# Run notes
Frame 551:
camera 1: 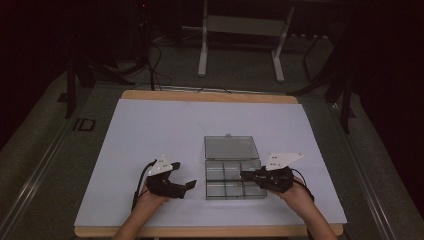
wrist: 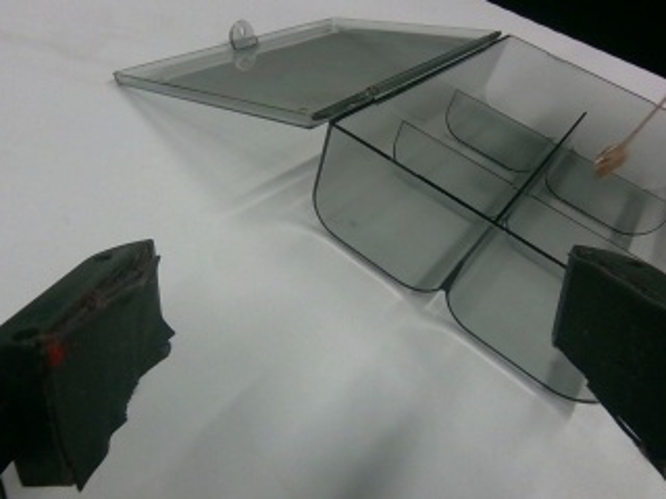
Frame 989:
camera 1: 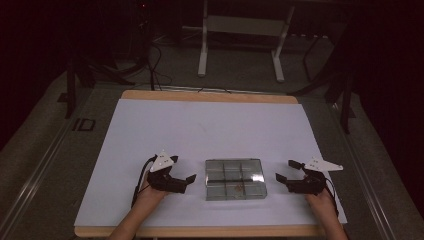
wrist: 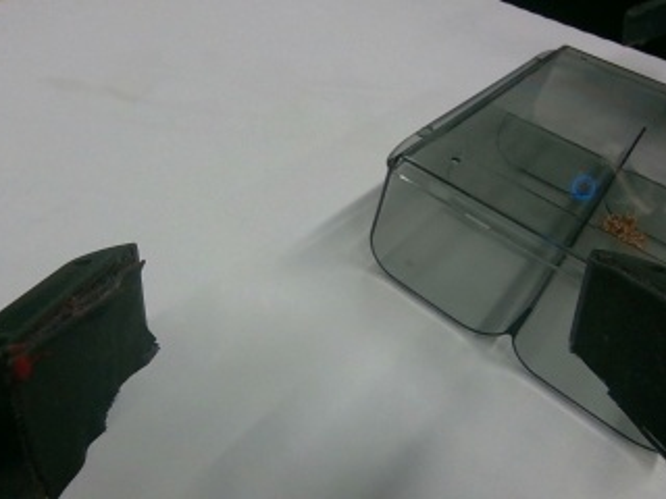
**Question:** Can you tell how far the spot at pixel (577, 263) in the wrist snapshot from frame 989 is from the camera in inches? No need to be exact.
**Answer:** about 5 inches

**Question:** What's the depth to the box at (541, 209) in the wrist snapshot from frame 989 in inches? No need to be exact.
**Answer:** about 9 inches

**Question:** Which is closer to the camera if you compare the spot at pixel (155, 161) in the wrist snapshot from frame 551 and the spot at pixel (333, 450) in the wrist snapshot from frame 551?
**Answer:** the spot at pixel (333, 450) in the wrist snapshot from frame 551

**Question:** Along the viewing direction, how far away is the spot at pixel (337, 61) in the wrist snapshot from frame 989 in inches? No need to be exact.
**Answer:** about 12 inches

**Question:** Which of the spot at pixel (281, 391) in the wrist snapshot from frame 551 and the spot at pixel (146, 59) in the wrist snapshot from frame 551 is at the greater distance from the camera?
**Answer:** the spot at pixel (146, 59) in the wrist snapshot from frame 551

